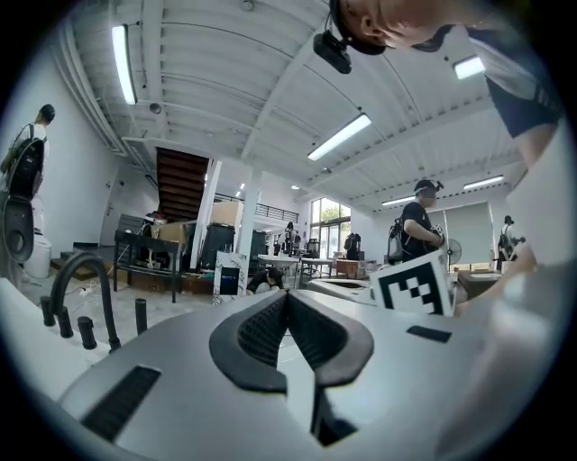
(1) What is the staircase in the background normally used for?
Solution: It is used for walking up and down between floors.
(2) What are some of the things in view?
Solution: Gripper jaws, people, staircase, ceiling lights, tables, patterned marker, windows
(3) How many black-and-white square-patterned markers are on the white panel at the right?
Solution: There is one black-and-white marker on the panel.
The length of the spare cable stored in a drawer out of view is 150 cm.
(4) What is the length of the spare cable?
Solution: 150 cm
(5) Checking: how far is the staircase @ (179, 185) from my camera right now (m)? A rough figure will do. Tell me briefly.
Solution: Somewhere near 2.8 m.
